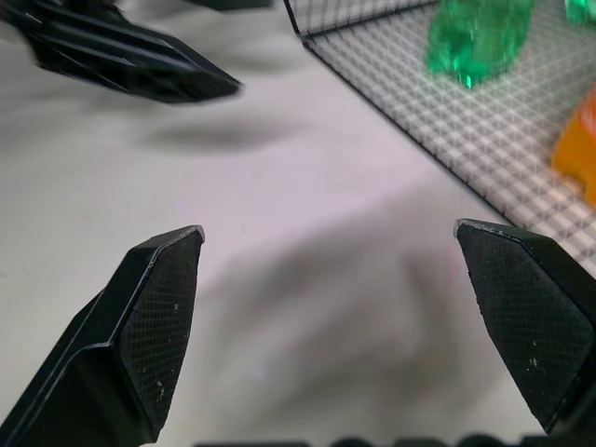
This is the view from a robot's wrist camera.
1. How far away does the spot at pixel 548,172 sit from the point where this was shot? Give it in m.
0.204 meters
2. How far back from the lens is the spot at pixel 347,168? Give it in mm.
203 millimeters
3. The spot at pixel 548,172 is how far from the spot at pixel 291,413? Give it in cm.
18.8 centimeters
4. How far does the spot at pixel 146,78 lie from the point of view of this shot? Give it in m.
0.136 meters
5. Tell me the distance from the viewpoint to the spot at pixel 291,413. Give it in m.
0.127 meters
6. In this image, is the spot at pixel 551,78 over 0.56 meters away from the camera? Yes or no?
no
